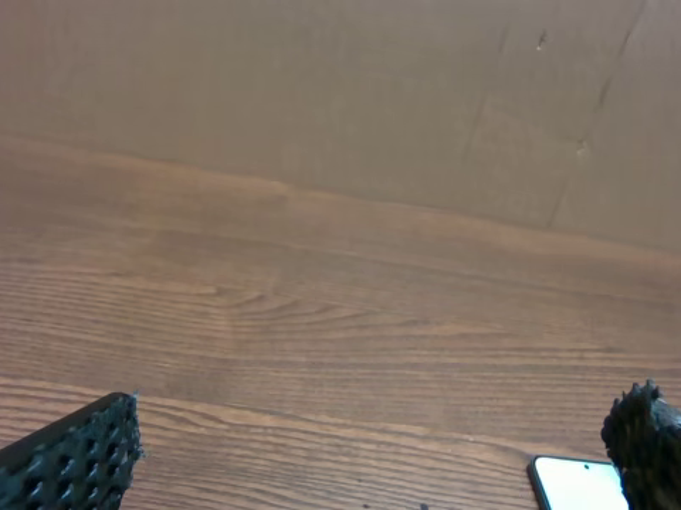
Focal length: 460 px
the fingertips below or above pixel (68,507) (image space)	Above.
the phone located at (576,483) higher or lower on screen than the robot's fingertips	Lower.
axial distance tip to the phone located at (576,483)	5 inches.
